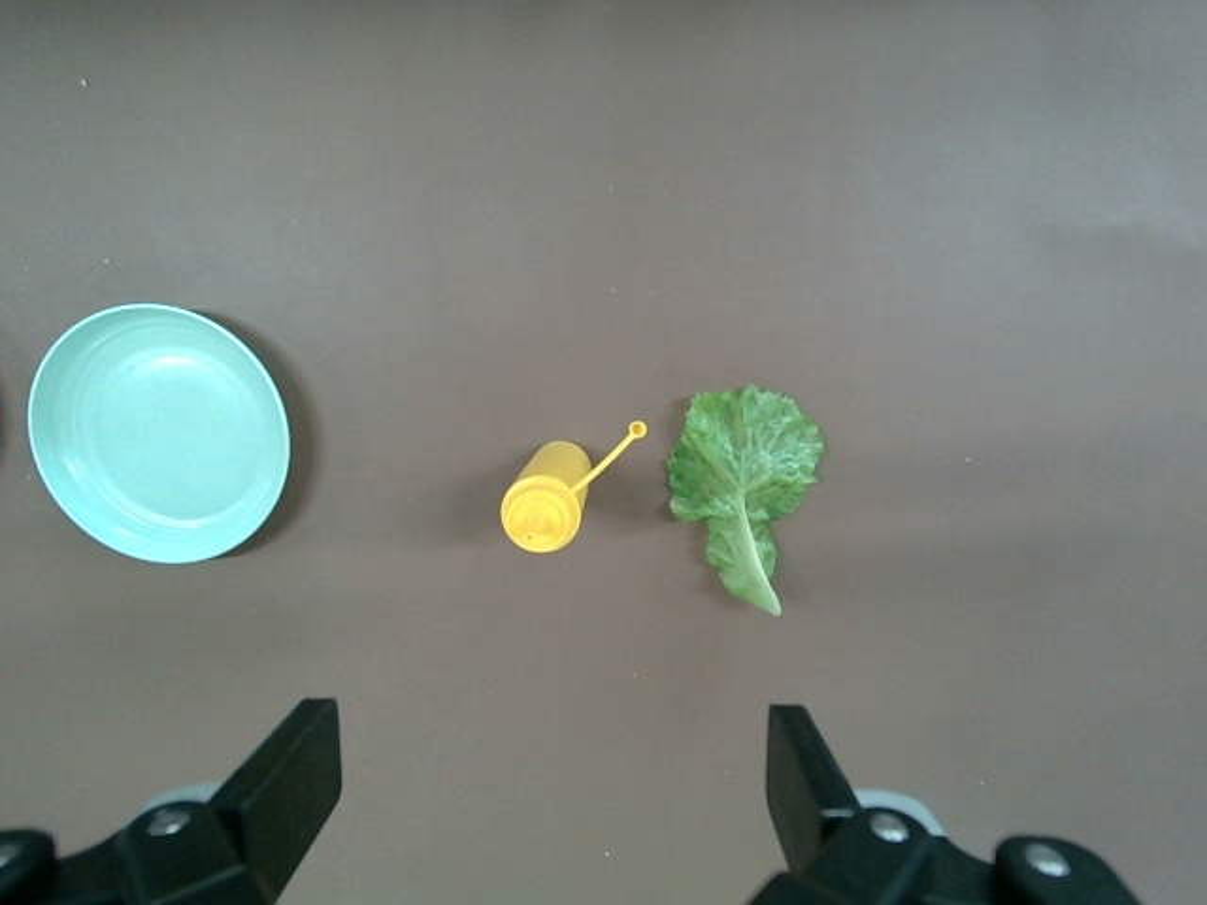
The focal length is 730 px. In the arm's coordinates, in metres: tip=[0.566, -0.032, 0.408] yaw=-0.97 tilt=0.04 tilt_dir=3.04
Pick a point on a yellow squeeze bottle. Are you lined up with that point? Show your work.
Yellow squeeze bottle: pixel (547, 498)
Where the gripper would land: (603, 454)
Error right in the picture ≈ -0.029 m
Error up in the picture ≈ -0.003 m
Picture right, in the arm's axes = (cos(yaw), sin(yaw)) = (cos(-0.97), sin(-0.97)) = (0.565, -0.825)
Picture up, in the arm's axes = (-sin(yaw), cos(yaw)) = (0.825, 0.565)
Move = error right × picture right + error up × picture up = -0.029 × (0.565, -0.825) + (-0.003) × (0.825, 0.565) = (-0.019, 0.022) m
New position = tip + move = (0.566, -0.032) + (-0.019, 0.022) = (0.547, -0.010) m
Length of the move = √((-0.019)² + 0.022²) = 0.029 m
Lined up (within 0.02 m)? 0.029 ≥ 0.02, so no
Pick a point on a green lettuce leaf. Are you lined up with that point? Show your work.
Green lettuce leaf: pixel (747, 451)
Where the gripper would land: (603, 454)
Error right in the picture ≈ 0.109 m
Error up in the picture ≈ 0.004 m
Picture right, in the arm's axes = (cos(yaw), sin(yaw)) = (cos(-0.97), sin(-0.97)) = (0.565, -0.825)
Picture up, in the arm's axes = (-sin(yaw), cos(yaw)) = (0.825, 0.565)
Move = error right × picture right + error up × picture up = 0.109 × (0.565, -0.825) + 0.004 × (0.825, 0.565) = (0.065, -0.088) m
New position = tip + move = (0.566, -0.032) + (0.065, -0.088) = (0.631, -0.120) m
Length of the move = √(0.065² + (-0.088)²) = 0.109 m
Lined up (within 0.02 m)? 0.109 ≥ 0.02, so no
